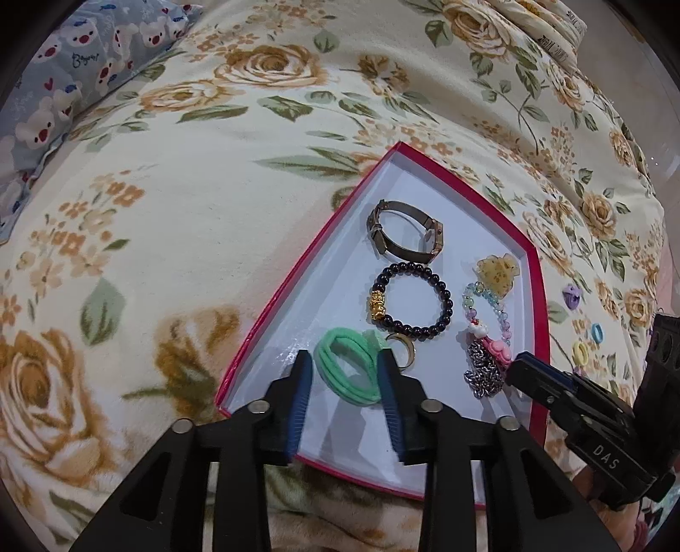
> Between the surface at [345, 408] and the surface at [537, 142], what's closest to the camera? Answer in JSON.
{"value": "surface at [345, 408]"}
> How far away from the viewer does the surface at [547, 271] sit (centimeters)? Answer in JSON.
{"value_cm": 28.8}
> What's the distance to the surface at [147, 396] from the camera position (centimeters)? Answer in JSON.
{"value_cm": 10.7}
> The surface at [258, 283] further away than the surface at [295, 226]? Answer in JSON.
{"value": false}
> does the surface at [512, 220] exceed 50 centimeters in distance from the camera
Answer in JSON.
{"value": false}
